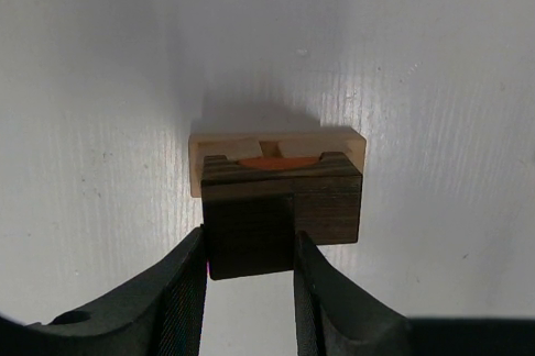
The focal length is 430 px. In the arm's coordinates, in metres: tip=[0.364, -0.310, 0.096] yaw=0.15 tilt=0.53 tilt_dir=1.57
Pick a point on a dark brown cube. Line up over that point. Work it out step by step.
Dark brown cube: pixel (248, 236)
Spot straight below the gripper: (251, 238)
Error right in the picture: about 0.000 m
Error up in the picture: about 0.004 m
Picture right, in the arm's axes = (cos(yaw), sin(yaw)) = (cos(0.15), sin(0.15)) = (0.989, 0.149)
Picture up, in the arm's axes = (-sin(yaw), cos(yaw)) = (-0.149, 0.989)
Move = error right * picture right + error up * picture up = 0.000 * (0.989, 0.149) + 0.004 * (-0.149, 0.989) = (-0.001, 0.004) m
Goal = tip + move = (0.364, -0.310) + (-0.001, 0.004) = (0.363, -0.306) m
Distance to move = sqrt((-0.001)^2 + 0.004^2) = 0.004 m
Lined up already (within 0.02 m)? 0.004 < 0.02, so yes
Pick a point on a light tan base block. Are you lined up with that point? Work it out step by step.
Light tan base block: pixel (275, 149)
Spot straight below the gripper: (251, 238)
Error right in the picture: about 0.014 m
Error up in the picture: about 0.015 m
Picture right, in the arm's axes = (cos(yaw), sin(yaw)) = (cos(0.15), sin(0.15)) = (0.989, 0.149)
Picture up, in the arm's axes = (-sin(yaw), cos(yaw)) = (-0.149, 0.989)
Move = error right * picture right + error up * picture up = 0.014 * (0.989, 0.149) + 0.015 * (-0.149, 0.989) = (0.012, 0.017) m
Goal = tip + move = (0.364, -0.310) + (0.012, 0.017) = (0.376, -0.293) m
Distance to move = sqrt(0.012^2 + 0.017^2) = 0.021 m
Lined up (within 0.02 m)? 0.021 >= 0.02, so no
